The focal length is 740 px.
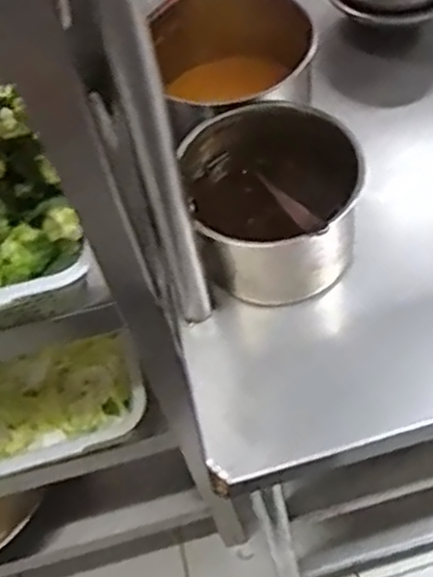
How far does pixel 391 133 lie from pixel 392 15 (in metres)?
0.165

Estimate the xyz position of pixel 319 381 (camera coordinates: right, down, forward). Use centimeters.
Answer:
(10.1, 8.9, 72.8)

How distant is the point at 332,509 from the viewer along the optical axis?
3.181 feet

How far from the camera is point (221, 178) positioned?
746 mm

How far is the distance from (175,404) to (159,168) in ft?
1.512

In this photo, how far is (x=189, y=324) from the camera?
0.732 m

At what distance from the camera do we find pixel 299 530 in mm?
1218

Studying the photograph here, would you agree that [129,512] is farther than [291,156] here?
Yes

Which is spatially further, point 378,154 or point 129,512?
point 129,512

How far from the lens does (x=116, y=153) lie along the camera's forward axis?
845mm

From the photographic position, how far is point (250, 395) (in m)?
0.722

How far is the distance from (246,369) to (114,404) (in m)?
0.353

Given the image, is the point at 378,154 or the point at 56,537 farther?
the point at 56,537

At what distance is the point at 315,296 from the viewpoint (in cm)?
73.4

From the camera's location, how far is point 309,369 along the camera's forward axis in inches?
28.68

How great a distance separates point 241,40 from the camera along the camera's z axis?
86.1 centimetres

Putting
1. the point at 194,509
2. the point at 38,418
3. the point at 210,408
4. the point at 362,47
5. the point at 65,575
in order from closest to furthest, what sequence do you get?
the point at 210,408 → the point at 362,47 → the point at 38,418 → the point at 194,509 → the point at 65,575

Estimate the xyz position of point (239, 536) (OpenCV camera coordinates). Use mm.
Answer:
(46, 464, 1467)

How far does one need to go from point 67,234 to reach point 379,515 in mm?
780

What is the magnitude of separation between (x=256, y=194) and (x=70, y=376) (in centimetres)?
44.8

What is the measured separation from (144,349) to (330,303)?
29.8 centimetres

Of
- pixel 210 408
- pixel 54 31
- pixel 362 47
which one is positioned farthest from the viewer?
pixel 362 47

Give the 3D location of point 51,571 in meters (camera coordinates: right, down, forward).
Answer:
(-0.302, 0.520, 1.477)
